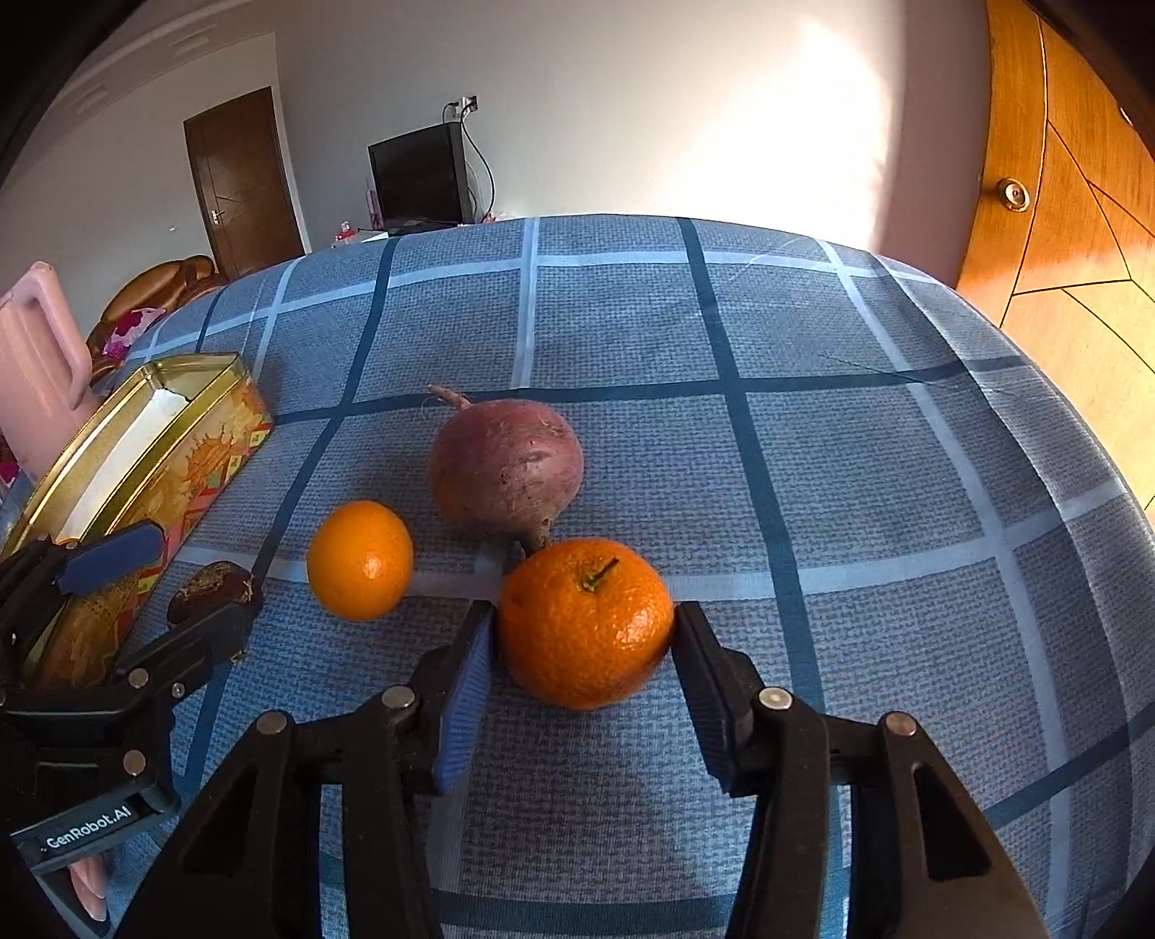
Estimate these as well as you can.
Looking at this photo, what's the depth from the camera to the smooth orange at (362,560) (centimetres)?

~12.1 centimetres

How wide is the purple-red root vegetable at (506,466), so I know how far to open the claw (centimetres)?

~5.3 centimetres

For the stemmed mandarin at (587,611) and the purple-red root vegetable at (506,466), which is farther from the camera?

the purple-red root vegetable

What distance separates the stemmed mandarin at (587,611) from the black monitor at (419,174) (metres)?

~1.974 metres

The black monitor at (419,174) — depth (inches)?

~54.1 inches

